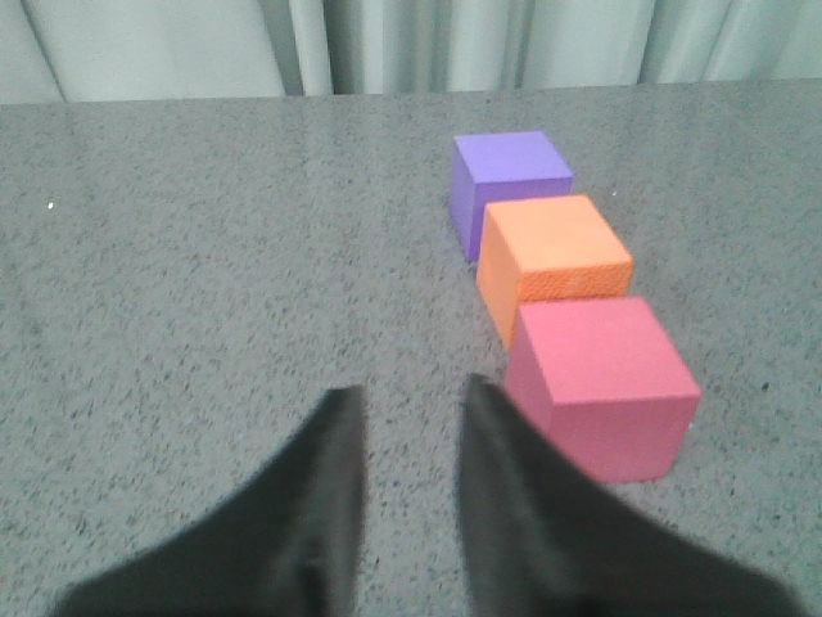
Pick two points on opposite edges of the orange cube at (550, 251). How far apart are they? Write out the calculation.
Physical span ≈ 8.4 cm
Endpoints: (478, 285), (609, 225)
Span in the image = sqrt((609 - 478)^2 + (285 - 225)^2) = 144 px
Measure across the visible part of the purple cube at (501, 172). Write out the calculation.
Physical span ≈ 7.7 cm
Endpoints: (451, 209), (547, 139)
Span in the image = sqrt((547 - 451)^2 + (209 - 139)^2) = 119 px
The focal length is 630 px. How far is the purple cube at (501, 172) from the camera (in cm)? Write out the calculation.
Depth = focal length * physical span / span in the image = 630 * 7.7 / 119 = 40.8 cm
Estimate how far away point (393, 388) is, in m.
0.323
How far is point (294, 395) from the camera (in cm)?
31.8
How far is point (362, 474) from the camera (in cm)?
10.4
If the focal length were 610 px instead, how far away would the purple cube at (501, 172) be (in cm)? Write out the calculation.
Depth = focal length * physical span / span in the image = 610 * 7.7 / 119 = 39.5 cm
